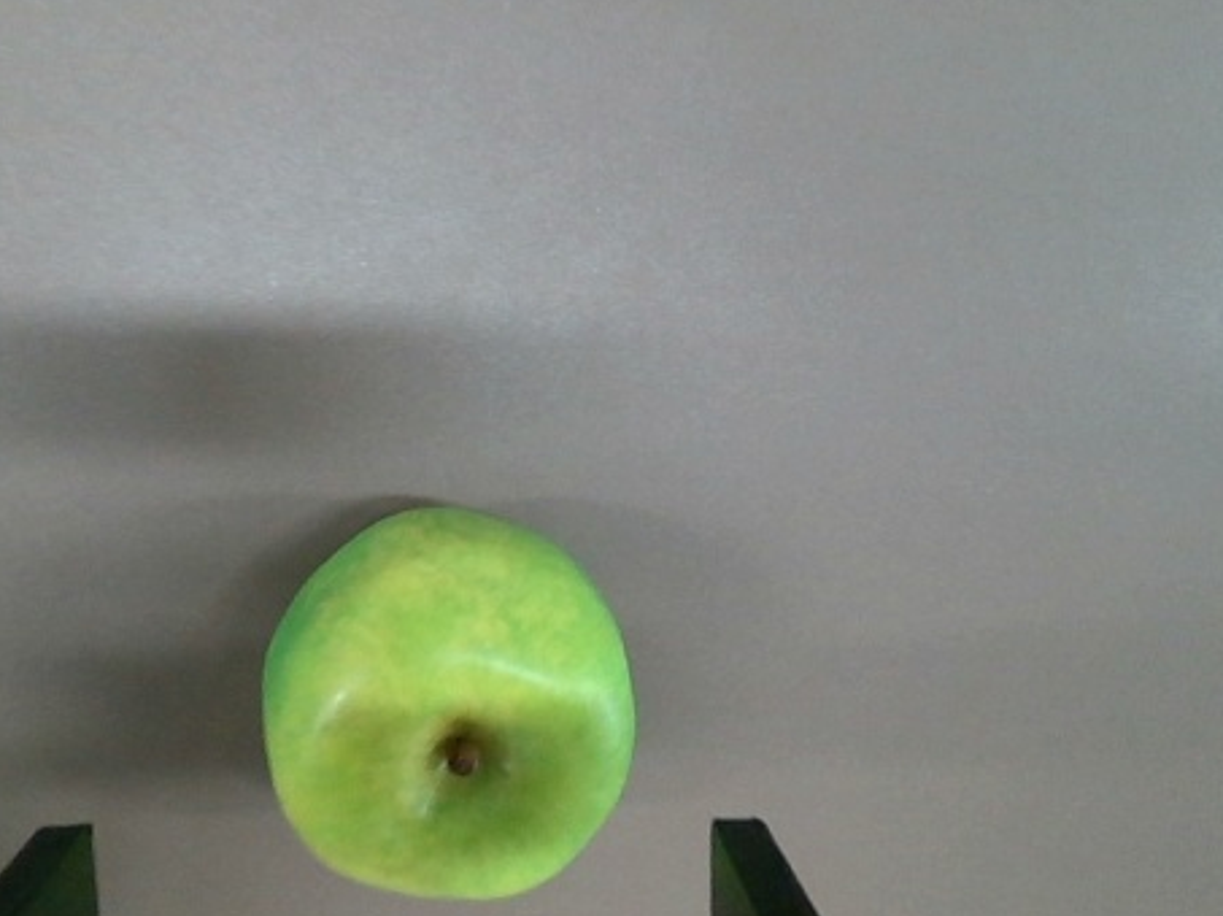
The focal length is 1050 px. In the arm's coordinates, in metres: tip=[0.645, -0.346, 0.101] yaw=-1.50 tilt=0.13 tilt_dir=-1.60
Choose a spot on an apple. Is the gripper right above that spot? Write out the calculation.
Apple: pixel (446, 671)
Going straight down, the gripper lands at: (389, 741)
Offset right in the picture ≈ 0.011 m
Offset up in the picture ≈ 0.014 m
Picture right, in the arm's axes = (cos(yaw), sin(yaw)) = (cos(-1.50), sin(-1.50)) = (0.071, -0.997)
Picture up, in the arm's axes = (-sin(yaw), cos(yaw)) = (0.997, 0.071)
Move = offset right × picture right + offset up × picture up = 0.011 × (0.071, -0.997) + 0.014 × (0.997, 0.071) = (0.015, -0.010) m
Goal = tip + move = (0.645, -0.346) + (0.015, -0.010) = (0.660, -0.356) m
Distance to move = √(0.015² + (-0.010)²) = 0.018 m
Lined up (within 0.02 m)? 0.018 < 0.02, so yes
